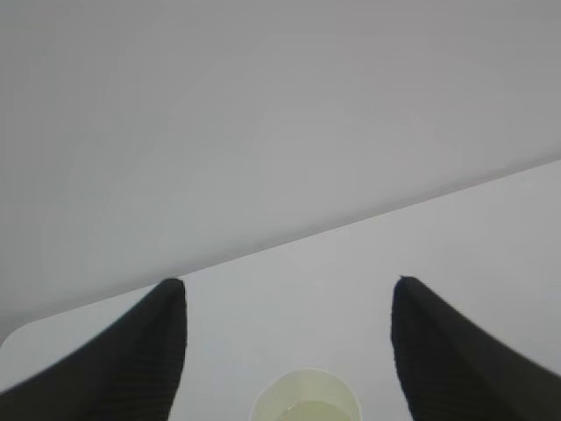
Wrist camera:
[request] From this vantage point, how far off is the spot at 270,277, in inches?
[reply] Somewhere near 21.1in.
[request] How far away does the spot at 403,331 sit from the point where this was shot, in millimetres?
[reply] About 109mm.
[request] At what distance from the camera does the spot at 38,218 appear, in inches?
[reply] 19.7in or so.
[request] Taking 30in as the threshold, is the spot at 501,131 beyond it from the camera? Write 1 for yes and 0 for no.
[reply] 0
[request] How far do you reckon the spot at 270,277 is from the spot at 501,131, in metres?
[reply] Approximately 0.380m.
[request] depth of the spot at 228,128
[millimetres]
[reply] I'd estimate 495mm.
